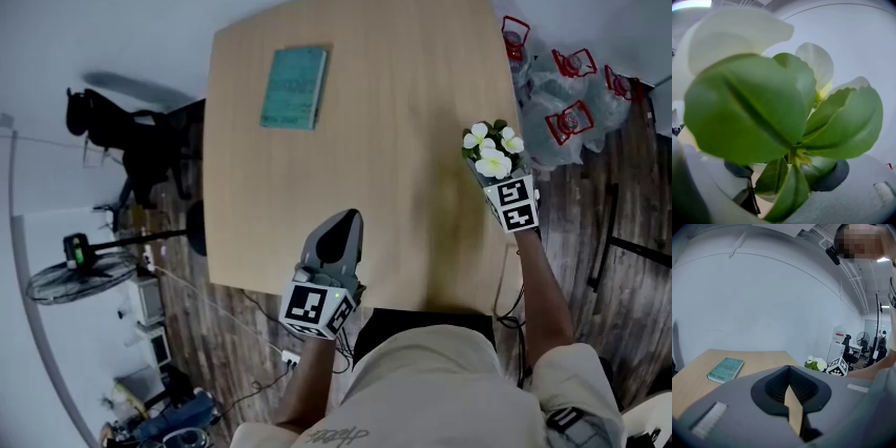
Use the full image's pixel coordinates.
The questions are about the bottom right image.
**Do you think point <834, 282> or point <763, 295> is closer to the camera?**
point <763, 295>

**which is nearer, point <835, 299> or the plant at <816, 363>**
the plant at <816, 363>

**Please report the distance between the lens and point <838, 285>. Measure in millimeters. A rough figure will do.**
1254 mm

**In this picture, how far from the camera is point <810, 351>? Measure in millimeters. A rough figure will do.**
1169 mm

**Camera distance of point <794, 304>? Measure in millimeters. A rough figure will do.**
891 mm

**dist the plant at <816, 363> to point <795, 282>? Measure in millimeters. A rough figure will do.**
1093 mm

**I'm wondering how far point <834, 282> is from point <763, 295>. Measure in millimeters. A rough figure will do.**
1896 mm

